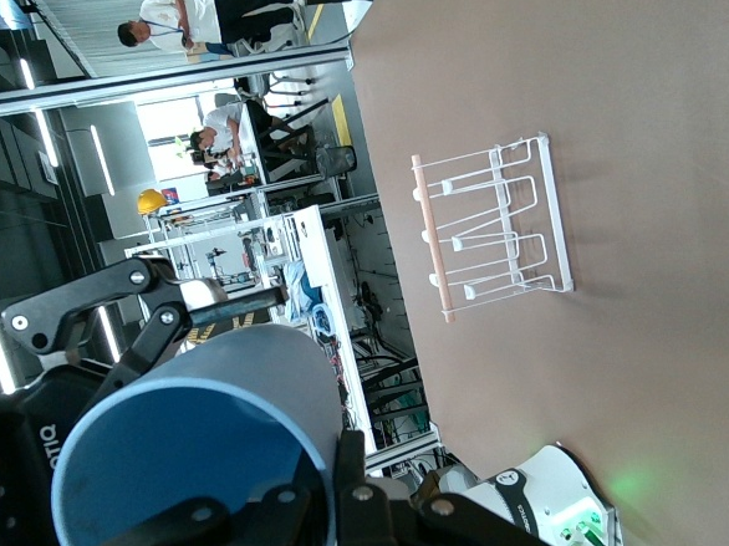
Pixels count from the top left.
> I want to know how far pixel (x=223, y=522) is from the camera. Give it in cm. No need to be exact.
The z-distance from the camera to pixel (x=223, y=522) is 11 cm.
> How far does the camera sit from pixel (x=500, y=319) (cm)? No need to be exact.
Measured from the camera, pixel (x=500, y=319) is 95 cm away.
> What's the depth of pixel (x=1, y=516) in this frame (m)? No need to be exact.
In camera coordinates, pixel (x=1, y=516) has a depth of 0.20 m.
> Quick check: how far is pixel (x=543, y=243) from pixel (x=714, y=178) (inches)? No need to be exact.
The straight-line distance between pixel (x=543, y=243) and pixel (x=714, y=178) is 12 in.
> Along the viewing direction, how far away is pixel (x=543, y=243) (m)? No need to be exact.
Measured from the camera, pixel (x=543, y=243) is 0.76 m away.
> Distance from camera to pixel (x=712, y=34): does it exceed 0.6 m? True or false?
false
